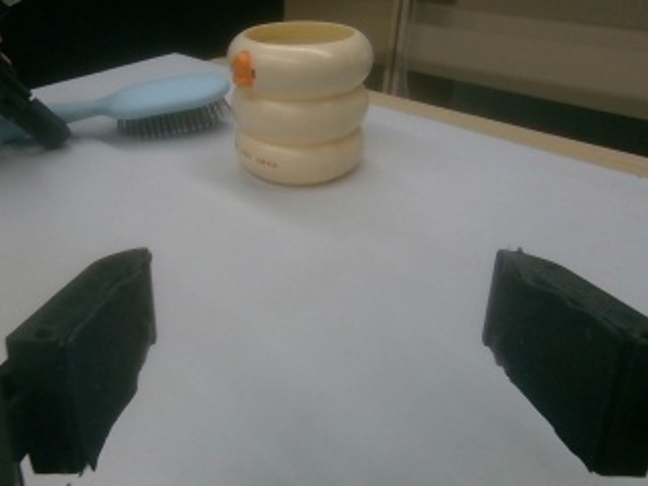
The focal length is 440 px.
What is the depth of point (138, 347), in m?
0.083
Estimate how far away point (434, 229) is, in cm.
28.8
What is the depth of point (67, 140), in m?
0.407
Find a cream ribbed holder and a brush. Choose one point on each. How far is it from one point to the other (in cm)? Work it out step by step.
Cream ribbed holder: pixel (300, 61), depth ≈ 27.8 cm
Brush: pixel (175, 106), depth ≈ 40.2 cm
Difference in the image plane ≈ 11.0 cm
Depth difference = 40.2 − 27.8 = 12.4 cm
Straight-line distance = √(difference in the image plane² + depth difference²) = √(11.0² + 12.4²) = 16.6 cm
